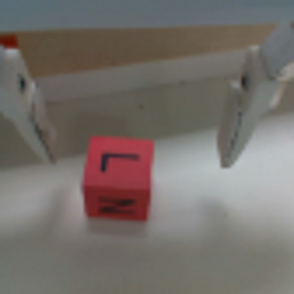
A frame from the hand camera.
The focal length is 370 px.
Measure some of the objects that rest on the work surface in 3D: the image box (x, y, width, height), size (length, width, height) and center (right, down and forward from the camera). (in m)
red letter cube: [84, 136, 70, 84]; [0.035, 0.033, 0.034]; [-0.016, 0.019, 0.207] m

